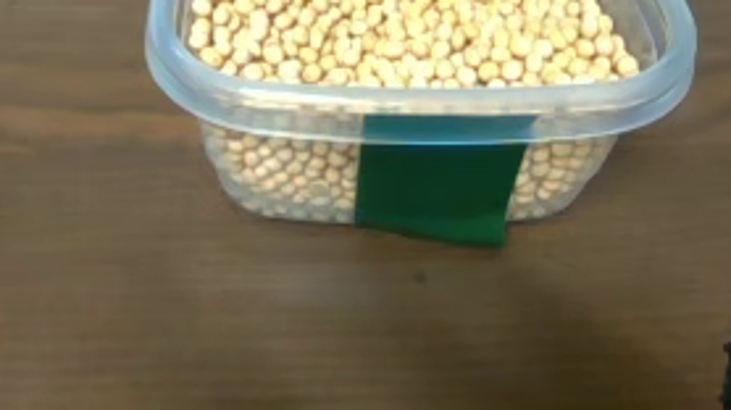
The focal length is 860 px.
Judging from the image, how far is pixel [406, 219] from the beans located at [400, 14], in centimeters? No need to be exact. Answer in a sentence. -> Measured point to point, pixel [406, 219] and the beans located at [400, 14] are 7 centimeters apart.
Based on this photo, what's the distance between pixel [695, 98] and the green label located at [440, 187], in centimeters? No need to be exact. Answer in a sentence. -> The green label located at [440, 187] lies at a distance from pixel [695, 98] of about 14 centimeters.
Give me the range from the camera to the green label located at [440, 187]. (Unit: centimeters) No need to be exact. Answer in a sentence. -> The green label located at [440, 187] is at a depth of 26 centimeters.
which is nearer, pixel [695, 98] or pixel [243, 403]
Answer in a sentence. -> Comparing pixel [695, 98] with pixel [243, 403], the nearer to the camera is pixel [243, 403].
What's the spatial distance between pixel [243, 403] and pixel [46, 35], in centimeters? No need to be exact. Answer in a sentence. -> The estimated distance from pixel [46, 35] to pixel [243, 403] is 19 centimeters.
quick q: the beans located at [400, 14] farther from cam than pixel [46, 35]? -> no
